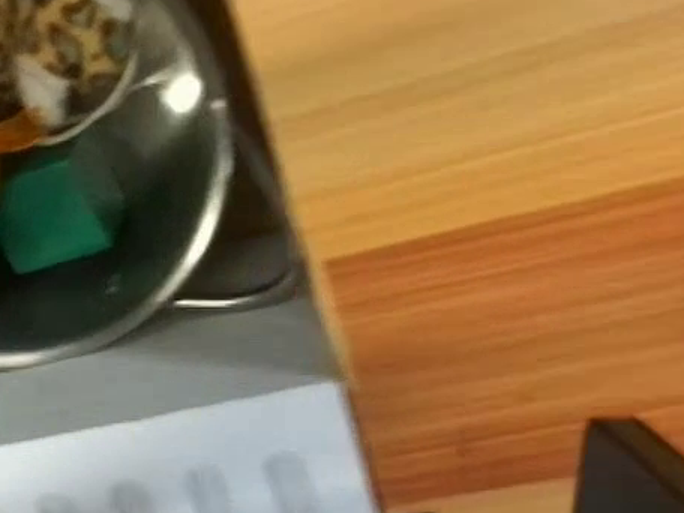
depth of the orange-brown wooden counter at x=524, y=182
[inches] Leave out the unit.
8.8
depth of the surface at x=281, y=113
[inches] Leave out the unit.
8.6
depth of the surface at x=350, y=318
[inches] Leave out the unit.
9.1
depth of the surface at x=443, y=167
[inches] Leave out the unit.
8.7
depth of the surface at x=675, y=173
[inches] Leave out the unit.
8.7
depth of the surface at x=618, y=270
[inches] Leave out the unit.
9.0
